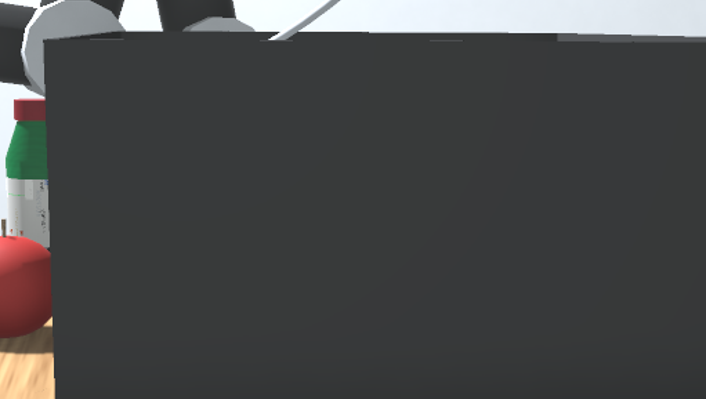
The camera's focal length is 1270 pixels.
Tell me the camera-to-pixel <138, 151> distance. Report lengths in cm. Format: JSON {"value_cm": 53}
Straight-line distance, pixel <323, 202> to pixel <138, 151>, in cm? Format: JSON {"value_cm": 8}
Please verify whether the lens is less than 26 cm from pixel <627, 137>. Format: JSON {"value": false}
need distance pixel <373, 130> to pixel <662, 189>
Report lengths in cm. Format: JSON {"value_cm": 13}
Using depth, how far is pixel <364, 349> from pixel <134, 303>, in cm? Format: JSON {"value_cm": 10}
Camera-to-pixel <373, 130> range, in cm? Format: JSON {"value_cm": 55}
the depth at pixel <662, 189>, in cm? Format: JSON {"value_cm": 57}
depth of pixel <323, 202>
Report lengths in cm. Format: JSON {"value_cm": 55}
